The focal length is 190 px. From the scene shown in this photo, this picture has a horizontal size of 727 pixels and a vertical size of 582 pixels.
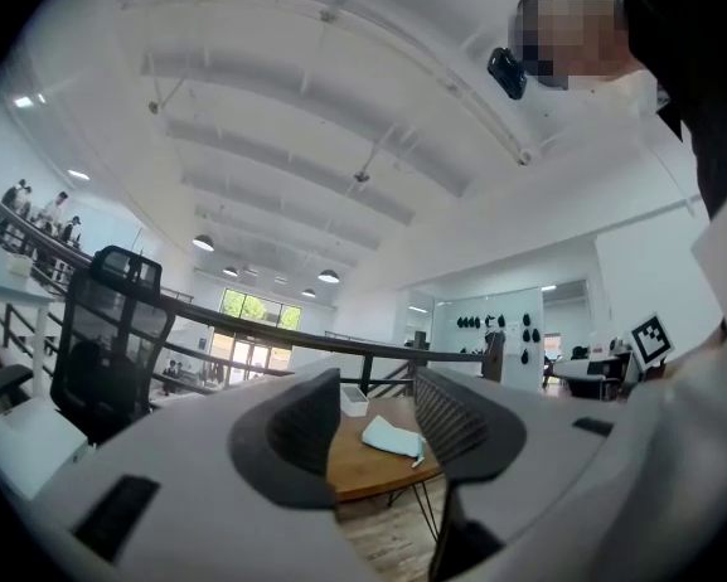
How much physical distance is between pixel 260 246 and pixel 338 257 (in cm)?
268.8

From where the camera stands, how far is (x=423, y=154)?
2394 mm

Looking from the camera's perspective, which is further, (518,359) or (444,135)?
(518,359)

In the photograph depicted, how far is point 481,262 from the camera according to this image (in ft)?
7.36

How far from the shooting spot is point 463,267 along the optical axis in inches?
99.51

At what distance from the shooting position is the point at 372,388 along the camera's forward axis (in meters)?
2.72

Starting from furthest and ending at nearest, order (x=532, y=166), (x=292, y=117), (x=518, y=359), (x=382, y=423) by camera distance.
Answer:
(x=518, y=359), (x=292, y=117), (x=532, y=166), (x=382, y=423)

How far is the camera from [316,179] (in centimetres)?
324.9

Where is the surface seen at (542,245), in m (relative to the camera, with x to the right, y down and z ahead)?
(1.936, -0.469, 1.518)

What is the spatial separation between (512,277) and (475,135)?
2837mm

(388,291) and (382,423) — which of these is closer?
(382,423)

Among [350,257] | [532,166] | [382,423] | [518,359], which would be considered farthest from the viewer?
[350,257]

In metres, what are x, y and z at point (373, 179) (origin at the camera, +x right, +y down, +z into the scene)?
(0.169, -2.098, 3.207)

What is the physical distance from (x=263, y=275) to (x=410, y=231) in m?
5.06

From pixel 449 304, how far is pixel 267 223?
5.60 meters

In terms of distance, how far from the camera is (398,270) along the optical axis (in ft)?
13.44

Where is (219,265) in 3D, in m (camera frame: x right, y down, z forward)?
(-4.955, -0.807, 5.683)

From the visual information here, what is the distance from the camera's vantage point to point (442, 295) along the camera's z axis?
4807 millimetres

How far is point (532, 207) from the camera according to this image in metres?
1.64

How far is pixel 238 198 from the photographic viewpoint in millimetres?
3850

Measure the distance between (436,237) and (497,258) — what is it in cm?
135.0

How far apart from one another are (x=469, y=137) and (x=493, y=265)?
181.7 cm
